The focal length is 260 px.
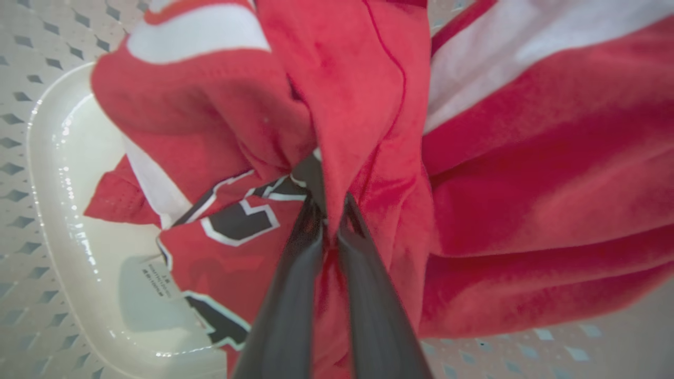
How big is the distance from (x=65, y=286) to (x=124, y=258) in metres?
0.029

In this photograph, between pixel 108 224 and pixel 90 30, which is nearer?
pixel 90 30

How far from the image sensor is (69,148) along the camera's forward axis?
14.0 centimetres

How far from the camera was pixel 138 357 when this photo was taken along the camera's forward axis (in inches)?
5.52

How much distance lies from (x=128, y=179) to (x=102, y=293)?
0.245 ft

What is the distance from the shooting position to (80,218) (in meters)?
0.142

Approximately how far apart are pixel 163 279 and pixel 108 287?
34 mm

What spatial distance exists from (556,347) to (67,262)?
0.834 feet

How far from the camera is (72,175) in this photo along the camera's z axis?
141mm

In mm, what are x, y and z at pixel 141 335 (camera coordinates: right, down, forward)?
(-115, 91, 146)

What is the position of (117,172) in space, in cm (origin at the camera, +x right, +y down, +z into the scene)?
(-11.4, -0.5, 13.0)

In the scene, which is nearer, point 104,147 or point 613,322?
point 613,322

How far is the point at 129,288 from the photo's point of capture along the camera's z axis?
146mm

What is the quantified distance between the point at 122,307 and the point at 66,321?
2.7 centimetres

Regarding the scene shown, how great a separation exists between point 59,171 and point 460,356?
9.47 inches

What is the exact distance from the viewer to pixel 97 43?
4.62 inches

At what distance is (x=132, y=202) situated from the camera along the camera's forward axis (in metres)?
0.129

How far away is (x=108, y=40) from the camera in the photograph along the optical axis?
0.119 m

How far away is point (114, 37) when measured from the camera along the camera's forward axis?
0.389ft

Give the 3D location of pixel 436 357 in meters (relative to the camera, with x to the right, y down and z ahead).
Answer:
(0.053, 0.094, 0.134)

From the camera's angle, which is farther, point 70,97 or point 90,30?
point 70,97
